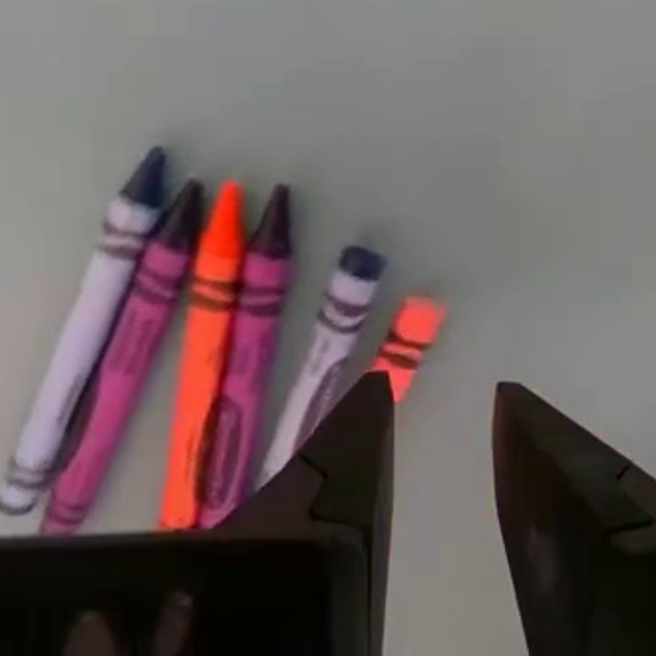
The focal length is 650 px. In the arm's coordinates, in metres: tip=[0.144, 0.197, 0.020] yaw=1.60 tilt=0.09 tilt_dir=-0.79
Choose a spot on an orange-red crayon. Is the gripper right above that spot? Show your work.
Orange-red crayon: pixel (414, 325)
Going straight down, the gripper lands at: (450, 350)
Error right in the image ≈ -0.008 m
Error up in the image ≈ 0.008 m
Image right, in the arm's axes = (cos(yaw), sin(yaw)) = (cos(1.60), sin(1.60)) = (-0.029, 1.000)
Image up, in the arm's axes = (-sin(yaw), cos(yaw)) = (-1.000, -0.029)
Move = error right * image right + error up * image up = -0.008 * (-0.029, 1.000) + 0.008 * (-1.000, -0.029) = (-0.008, -0.008) m
Target = tip + move = (0.144, 0.197) + (-0.008, -0.008) = (0.136, 0.189) m
Distance to move = sqrt((-0.008)^2 + (-0.008)^2) = 0.011 m
Lined up (within 0.02 m)? 0.011 < 0.02, so yes
